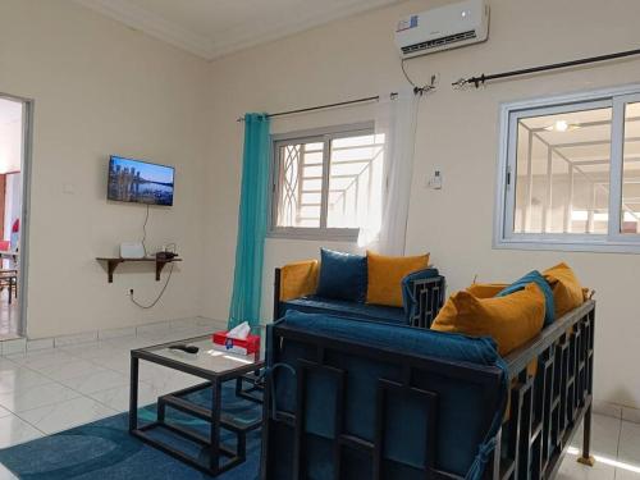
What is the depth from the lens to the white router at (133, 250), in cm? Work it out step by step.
Opposite edges: (119, 250), (144, 250)
Real span across the view ≈ 24.0 cm
Span in pixels = 144 − 119 = 25 px
Focal length ≈ 450 px
Distance = focal length × real span / span in pixels = 450 × 24.0 / 25 = 432.0 cm
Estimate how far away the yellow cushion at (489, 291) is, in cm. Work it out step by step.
Opposite edges: (466, 289), (503, 289)
Real span across the view ≈ 17.8 cm
Span in pixels = 503 − 466 = 37 px
Distance = focal length × real span / span in pixels = 450 × 17.8 / 37 = 216.5 cm
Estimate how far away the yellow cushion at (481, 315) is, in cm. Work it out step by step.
Opposite edges: (431, 327), (545, 316)
Real span across the view ≈ 29.4 cm
Span in pixels = √((545 − 431)² + (327 − 316)²) = 115 px
Distance = focal length × real span / span in pixels = 450 × 29.4 / 115 = 115.0 cm
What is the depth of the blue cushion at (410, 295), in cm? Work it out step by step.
Opposite edges: (436, 268), (404, 313)
Real span across the view ≈ 35.6 cm
Span in pixels = √((436 − 404)² + (313 − 268)²) = 55 px
Distance = focal length × real span / span in pixels = 450 × 35.6 / 55 = 291.3 cm
